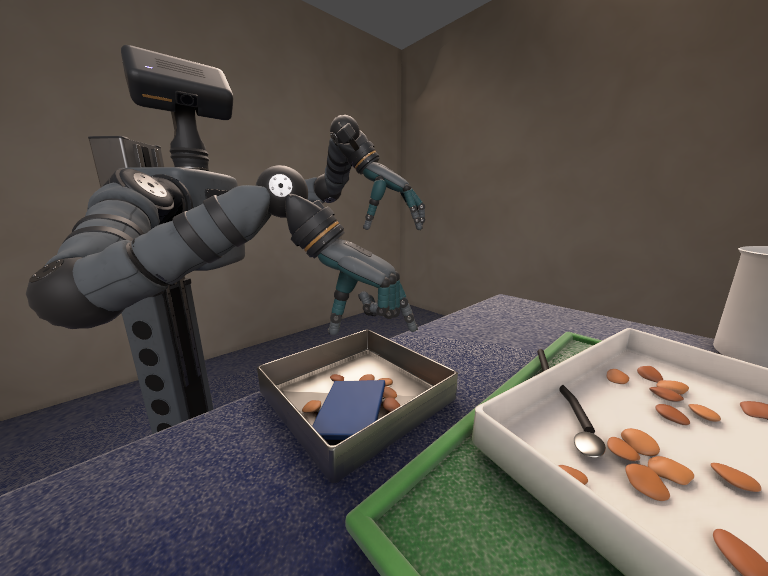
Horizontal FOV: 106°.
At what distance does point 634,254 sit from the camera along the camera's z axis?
70.23 inches

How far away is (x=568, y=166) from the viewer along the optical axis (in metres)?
1.95

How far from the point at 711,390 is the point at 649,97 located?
1941mm

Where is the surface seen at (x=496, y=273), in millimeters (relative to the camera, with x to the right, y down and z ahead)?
(951, -123, 2467)

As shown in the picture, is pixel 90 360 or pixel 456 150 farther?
pixel 456 150

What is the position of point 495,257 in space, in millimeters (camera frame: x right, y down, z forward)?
(935, -256, 2448)

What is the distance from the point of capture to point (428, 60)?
8.454 ft

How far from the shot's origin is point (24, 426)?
1.47 meters

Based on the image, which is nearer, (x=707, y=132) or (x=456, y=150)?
(x=707, y=132)

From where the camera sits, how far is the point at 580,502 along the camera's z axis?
9.77 inches

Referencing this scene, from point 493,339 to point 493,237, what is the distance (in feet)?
6.31

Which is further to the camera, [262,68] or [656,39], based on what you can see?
[262,68]

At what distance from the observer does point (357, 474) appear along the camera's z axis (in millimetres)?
348

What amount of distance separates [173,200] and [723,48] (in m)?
2.42

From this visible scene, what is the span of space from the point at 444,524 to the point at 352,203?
266.6cm

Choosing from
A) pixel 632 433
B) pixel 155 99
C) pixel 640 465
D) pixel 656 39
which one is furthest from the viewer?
pixel 656 39

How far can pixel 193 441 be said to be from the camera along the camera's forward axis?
39.9 cm

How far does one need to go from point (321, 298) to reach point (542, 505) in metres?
2.50

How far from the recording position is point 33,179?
1.44 metres

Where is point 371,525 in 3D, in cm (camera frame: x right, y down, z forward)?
(-1.1, 21.5, 26.5)

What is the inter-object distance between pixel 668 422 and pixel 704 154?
1.91 m

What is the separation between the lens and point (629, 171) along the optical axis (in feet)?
5.68

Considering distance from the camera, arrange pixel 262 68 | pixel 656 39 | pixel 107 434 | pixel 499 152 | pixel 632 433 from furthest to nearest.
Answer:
pixel 499 152, pixel 262 68, pixel 656 39, pixel 107 434, pixel 632 433
